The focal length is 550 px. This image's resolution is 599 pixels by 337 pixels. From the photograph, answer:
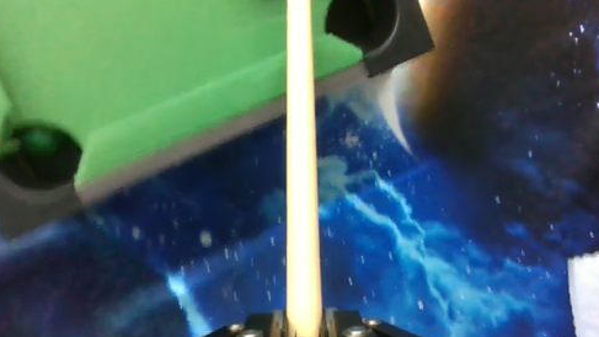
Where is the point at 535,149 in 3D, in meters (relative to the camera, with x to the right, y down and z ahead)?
(0.163, -0.013, 0.381)

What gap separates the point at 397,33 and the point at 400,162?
0.108m

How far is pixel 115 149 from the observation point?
27.2 centimetres

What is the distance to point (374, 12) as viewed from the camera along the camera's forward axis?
297mm

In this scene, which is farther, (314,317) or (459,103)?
(459,103)

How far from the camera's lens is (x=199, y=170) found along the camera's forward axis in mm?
346

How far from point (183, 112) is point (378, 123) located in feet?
0.455

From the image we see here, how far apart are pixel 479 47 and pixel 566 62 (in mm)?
65

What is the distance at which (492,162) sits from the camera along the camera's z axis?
1.238 feet

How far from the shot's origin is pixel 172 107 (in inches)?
10.86

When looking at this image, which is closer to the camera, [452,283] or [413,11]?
[413,11]

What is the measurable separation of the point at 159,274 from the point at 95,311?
0.043 metres

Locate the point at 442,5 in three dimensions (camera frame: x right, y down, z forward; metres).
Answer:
(0.093, -0.106, 0.359)

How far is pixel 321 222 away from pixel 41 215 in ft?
0.548

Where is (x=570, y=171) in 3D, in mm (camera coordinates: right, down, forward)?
(190, 2, 387)

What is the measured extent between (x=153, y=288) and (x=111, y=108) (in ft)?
0.410

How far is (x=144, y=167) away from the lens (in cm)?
27.4

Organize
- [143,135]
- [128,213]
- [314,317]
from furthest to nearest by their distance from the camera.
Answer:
[128,213] > [143,135] > [314,317]

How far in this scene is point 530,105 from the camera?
1.237ft

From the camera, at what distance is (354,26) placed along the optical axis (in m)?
0.310

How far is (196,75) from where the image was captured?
0.285m

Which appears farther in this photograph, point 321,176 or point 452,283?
point 452,283

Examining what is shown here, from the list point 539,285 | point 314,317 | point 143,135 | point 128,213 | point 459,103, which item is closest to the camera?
point 314,317
